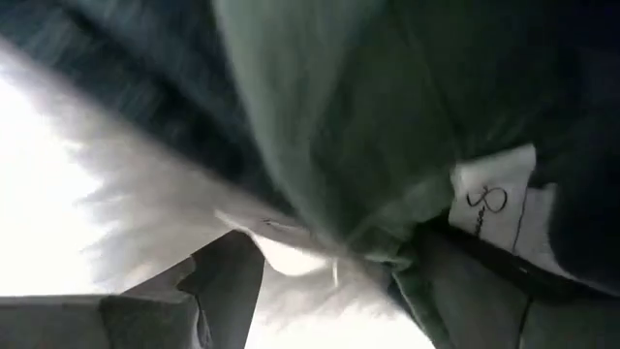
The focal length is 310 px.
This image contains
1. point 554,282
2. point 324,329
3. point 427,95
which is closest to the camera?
point 554,282

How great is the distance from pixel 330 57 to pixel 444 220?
60 mm

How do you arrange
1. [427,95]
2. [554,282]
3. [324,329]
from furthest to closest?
[324,329] → [427,95] → [554,282]

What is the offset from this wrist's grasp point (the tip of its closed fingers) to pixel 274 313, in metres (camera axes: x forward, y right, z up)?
(0.015, -0.025, -0.035)

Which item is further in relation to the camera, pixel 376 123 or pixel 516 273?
pixel 376 123

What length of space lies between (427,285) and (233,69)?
3.54 inches

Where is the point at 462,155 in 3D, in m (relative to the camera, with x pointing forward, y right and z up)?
(0.092, 0.044, 0.007)

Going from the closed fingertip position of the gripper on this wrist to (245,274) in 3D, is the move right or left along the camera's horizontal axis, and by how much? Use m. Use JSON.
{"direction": "left", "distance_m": 0.028}

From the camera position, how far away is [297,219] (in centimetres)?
11.0

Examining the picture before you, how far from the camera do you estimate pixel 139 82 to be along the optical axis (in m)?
0.096

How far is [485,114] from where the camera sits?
8.9 cm

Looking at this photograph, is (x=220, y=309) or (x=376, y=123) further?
(x=376, y=123)

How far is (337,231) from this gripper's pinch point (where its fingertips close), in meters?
0.005

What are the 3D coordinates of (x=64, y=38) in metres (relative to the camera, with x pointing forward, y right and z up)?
(0.090, -0.072, 0.040)

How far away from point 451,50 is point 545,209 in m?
0.050

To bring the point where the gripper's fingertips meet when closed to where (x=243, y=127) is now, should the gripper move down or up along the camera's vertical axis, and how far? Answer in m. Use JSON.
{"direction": "up", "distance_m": 0.035}

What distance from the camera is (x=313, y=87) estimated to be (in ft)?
0.310

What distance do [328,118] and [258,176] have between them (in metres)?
0.031

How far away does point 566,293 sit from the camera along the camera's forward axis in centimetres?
5.7

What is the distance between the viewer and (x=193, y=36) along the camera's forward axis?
0.092 m

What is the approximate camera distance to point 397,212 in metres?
0.098

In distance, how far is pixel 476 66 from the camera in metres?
0.086

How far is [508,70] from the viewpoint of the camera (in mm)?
85

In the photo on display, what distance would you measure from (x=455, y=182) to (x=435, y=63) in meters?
0.034

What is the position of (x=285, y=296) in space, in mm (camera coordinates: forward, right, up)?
(127, -11, -48)

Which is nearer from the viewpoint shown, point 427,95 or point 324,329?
point 427,95

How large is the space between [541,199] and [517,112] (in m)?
0.024
